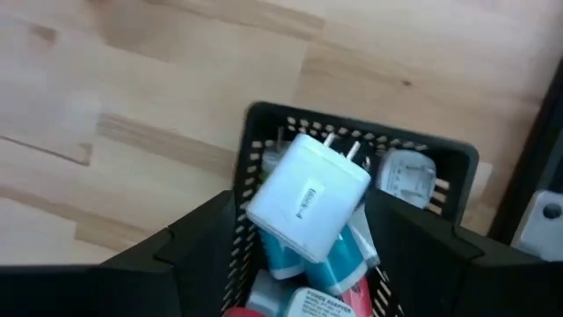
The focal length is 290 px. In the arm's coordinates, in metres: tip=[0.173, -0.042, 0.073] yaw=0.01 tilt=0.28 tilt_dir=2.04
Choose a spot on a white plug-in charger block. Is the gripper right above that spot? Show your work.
White plug-in charger block: pixel (303, 202)
Where the gripper would land: (307, 193)
Error right in the image ~ -0.002 m
Error up in the image ~ -0.004 m
Image right, in the arm's axes = (cos(yaw), sin(yaw)) = (cos(0.01), sin(0.01)) = (1.000, 0.010)
Image up, in the arm's axes = (-sin(yaw), cos(yaw)) = (-0.010, 1.000)
Move = error right * image right + error up * image up = -0.002 * (1.000, 0.010) + (-0.004) * (-0.010, 1.000) = (-0.002, -0.004) m
Target = tip + move = (0.173, -0.042) + (-0.002, -0.004) = (0.171, -0.046) m
Length of the move = sqrt((-0.002)**2 + (-0.004)**2) = 0.004 m
Lined up (within 0.02 m)? 0.004 < 0.02, so yes
